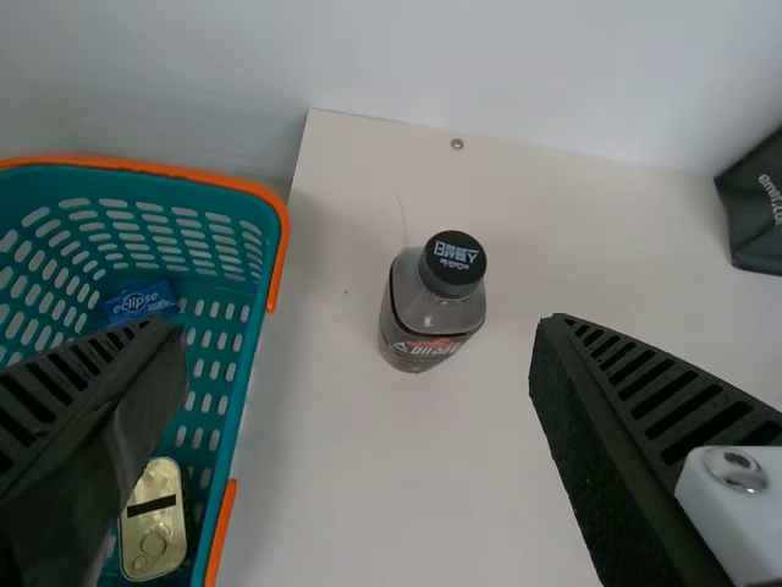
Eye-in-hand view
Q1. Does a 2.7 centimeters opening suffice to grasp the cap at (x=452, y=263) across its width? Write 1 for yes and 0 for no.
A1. 0

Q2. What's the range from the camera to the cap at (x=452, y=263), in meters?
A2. 0.286 meters

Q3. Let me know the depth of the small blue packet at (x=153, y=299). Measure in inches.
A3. 21.4 inches

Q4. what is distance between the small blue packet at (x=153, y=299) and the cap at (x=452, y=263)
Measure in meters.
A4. 0.402 meters

